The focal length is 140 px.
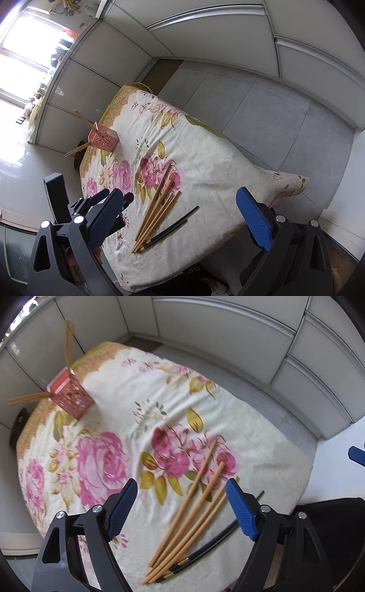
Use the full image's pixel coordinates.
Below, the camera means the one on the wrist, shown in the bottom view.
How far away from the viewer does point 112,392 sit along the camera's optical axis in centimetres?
28.7

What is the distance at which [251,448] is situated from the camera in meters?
0.217

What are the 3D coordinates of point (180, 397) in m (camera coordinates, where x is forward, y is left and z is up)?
(0.263, 0.004, 0.093)

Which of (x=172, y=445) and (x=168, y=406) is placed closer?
(x=172, y=445)

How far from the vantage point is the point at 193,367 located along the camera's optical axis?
0.716 m

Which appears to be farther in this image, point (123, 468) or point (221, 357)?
point (221, 357)

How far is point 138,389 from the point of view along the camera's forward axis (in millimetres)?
282

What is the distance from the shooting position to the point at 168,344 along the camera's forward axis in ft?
2.600

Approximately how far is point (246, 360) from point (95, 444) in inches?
26.39

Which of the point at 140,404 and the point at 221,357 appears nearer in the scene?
the point at 140,404

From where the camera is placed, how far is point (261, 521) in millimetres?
62

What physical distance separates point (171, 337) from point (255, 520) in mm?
945

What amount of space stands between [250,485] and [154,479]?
15.5 cm

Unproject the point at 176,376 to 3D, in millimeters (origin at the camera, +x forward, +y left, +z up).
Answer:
(283, 13, 150)

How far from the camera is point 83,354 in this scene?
675 mm

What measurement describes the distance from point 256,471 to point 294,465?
86 mm

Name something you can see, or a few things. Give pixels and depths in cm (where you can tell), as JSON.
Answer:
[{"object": "flowered cloth", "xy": [128, 386], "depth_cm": 28.9}, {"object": "dark bin", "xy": [16, 430]}, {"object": "pink perforated holder", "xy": [70, 398], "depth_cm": 22.2}]

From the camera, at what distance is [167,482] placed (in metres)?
0.213
